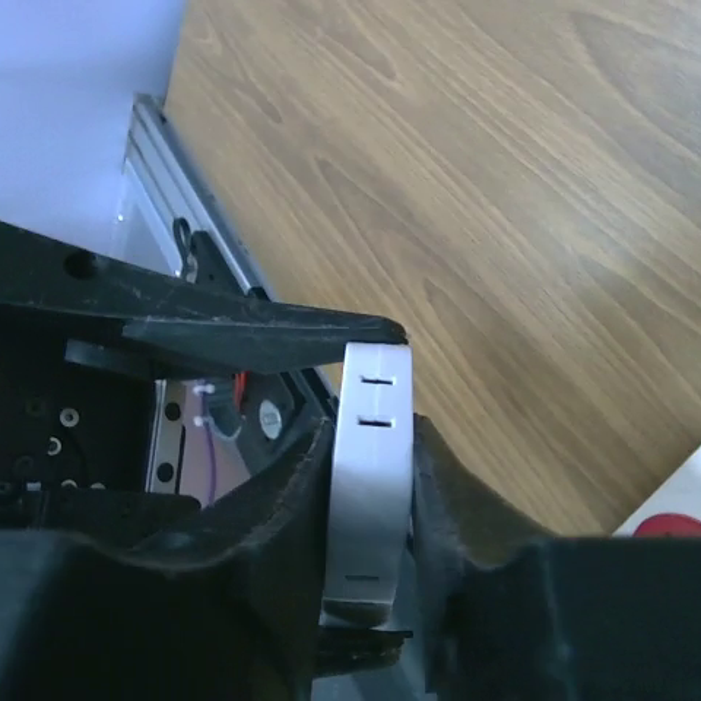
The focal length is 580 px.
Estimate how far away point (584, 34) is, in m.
0.22
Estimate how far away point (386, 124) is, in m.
0.31
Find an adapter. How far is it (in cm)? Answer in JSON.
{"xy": [368, 482], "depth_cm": 11.7}
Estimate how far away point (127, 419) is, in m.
0.18
